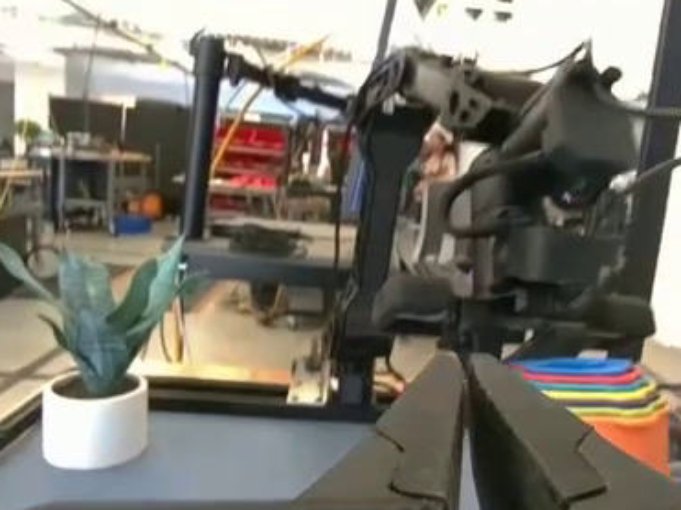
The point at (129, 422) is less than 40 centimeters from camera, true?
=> nope
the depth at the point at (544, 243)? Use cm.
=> I'd estimate 33.7 centimeters.
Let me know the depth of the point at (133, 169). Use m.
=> I'd say 5.002 meters.
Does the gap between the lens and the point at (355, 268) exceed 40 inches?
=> nope
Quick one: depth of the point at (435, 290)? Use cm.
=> The depth is 38.0 centimeters.
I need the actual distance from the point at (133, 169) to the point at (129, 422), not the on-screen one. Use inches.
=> roughly 184.3 inches
